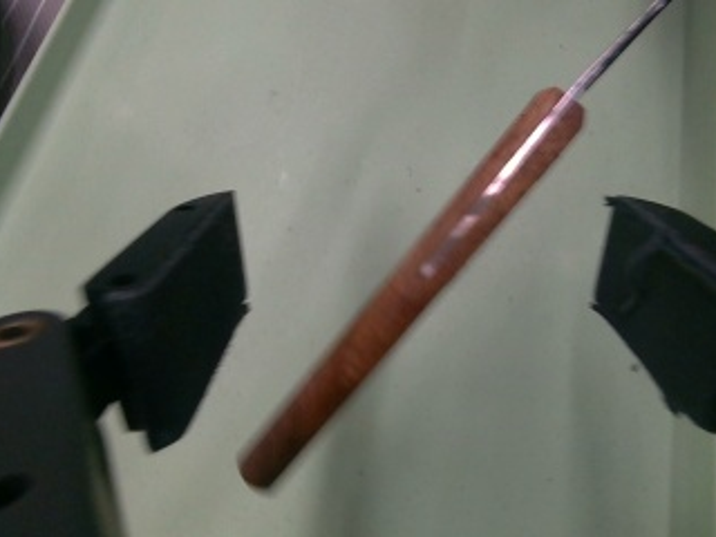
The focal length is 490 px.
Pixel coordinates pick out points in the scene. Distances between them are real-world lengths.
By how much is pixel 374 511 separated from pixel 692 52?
0.22m

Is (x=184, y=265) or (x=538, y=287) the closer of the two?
(x=184, y=265)

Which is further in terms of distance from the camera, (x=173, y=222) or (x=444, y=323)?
(x=444, y=323)

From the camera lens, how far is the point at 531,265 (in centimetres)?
17.4

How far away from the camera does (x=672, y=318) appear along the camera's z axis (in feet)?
0.25

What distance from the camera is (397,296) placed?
0.09m

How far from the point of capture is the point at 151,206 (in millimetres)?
187

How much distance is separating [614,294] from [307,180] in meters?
0.12

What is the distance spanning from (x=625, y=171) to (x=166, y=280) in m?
0.18

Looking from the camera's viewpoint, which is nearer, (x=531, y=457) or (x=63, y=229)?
(x=531, y=457)

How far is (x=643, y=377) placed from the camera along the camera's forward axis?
159 mm

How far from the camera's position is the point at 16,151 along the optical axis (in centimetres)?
19.0

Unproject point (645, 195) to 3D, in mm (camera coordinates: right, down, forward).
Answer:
(111, -28, 180)

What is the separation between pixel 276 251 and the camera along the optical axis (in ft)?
0.59

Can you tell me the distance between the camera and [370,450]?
15.7cm

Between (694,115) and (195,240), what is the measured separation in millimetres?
202

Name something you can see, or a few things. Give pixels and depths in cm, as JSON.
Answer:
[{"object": "handle", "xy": [419, 278], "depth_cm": 9.3}]

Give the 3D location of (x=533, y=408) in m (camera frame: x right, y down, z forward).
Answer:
(0.059, 0.047, 0.158)
